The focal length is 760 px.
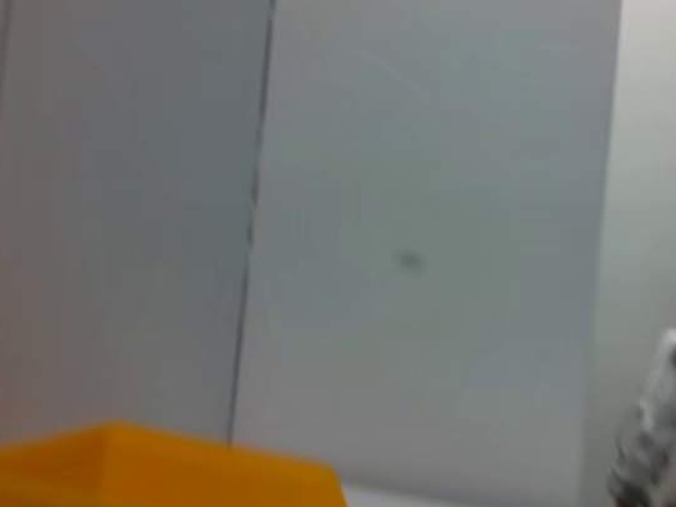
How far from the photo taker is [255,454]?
513 mm

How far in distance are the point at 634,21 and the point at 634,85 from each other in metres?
0.215

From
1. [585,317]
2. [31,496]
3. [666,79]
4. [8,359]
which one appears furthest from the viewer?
[666,79]

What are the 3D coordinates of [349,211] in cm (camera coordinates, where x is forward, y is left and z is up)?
(88.5, -1.3, 5.0)

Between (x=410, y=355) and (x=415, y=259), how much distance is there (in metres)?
0.109

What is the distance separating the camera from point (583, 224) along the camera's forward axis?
0.811 meters

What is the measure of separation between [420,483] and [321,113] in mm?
441

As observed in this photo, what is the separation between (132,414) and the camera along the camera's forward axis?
0.730 meters

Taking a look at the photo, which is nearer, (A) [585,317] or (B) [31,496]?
(B) [31,496]

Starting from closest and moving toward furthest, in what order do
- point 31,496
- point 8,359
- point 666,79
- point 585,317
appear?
1. point 31,496
2. point 8,359
3. point 585,317
4. point 666,79

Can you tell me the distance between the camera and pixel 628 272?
2555 mm

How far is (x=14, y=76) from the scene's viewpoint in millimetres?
555

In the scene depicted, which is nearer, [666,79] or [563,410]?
[563,410]

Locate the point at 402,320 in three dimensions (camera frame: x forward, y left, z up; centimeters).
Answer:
(86.3, -7.4, -7.7)

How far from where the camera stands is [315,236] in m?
0.897

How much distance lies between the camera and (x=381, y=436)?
0.866 m

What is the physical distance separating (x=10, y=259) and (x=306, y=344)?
400 mm

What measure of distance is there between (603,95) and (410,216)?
24.5cm

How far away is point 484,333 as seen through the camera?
0.836m

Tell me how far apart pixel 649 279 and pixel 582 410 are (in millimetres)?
1897

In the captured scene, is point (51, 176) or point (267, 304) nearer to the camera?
point (51, 176)

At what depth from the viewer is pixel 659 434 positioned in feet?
5.932

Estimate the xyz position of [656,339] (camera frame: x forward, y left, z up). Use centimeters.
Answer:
(251.7, -105.6, -28.5)
